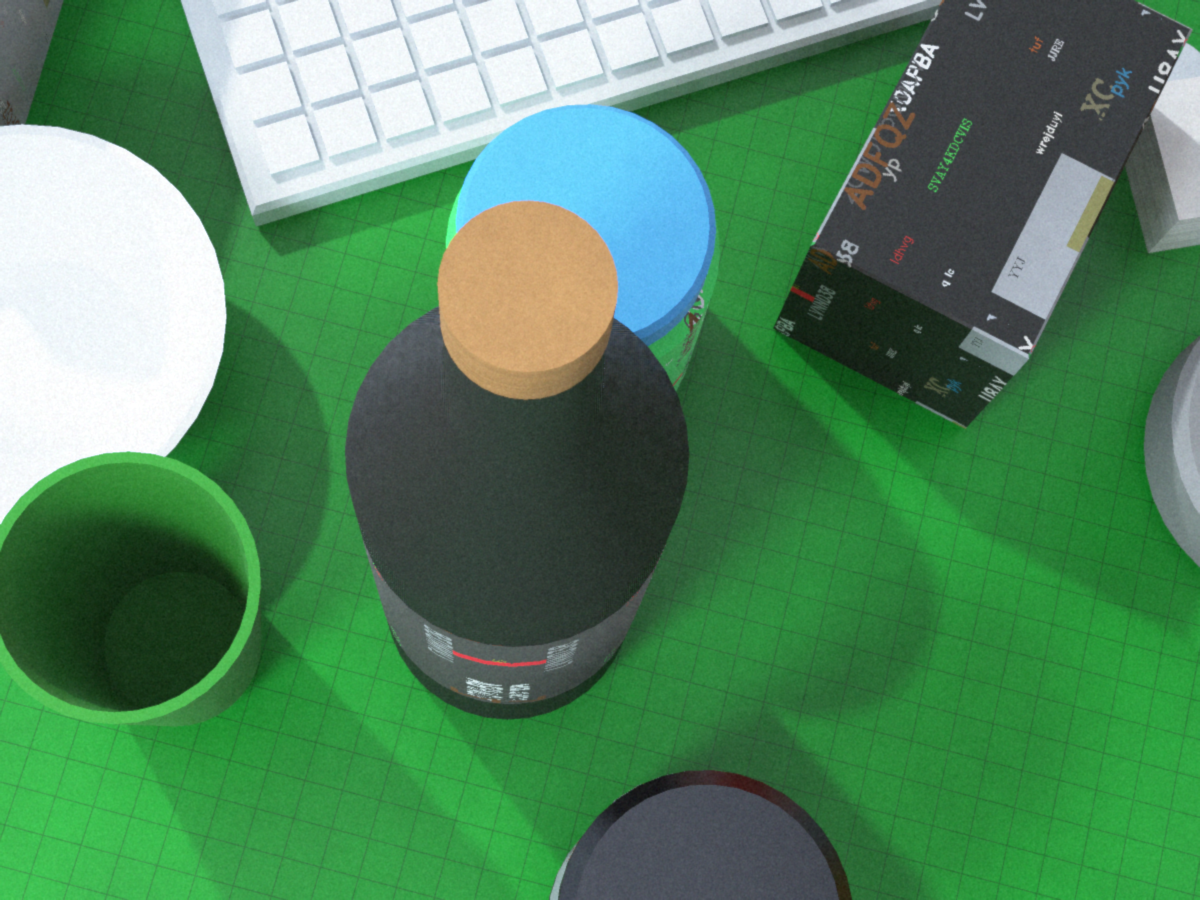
**Roughly how far is the box located at (979, 193) from the point at (1026, 192) in the actual scene in m? Digits only.**
0.014

**Find the distance between the bottle located at (516, 468) and the camera. (Unit: m) Digits only.**
0.398

**I want to know how far the point at (134, 702) is from the camera. (Unit: m) Digits only.**
0.613

**distance from camera to the box located at (979, 193) in m? Digits only.**
0.586

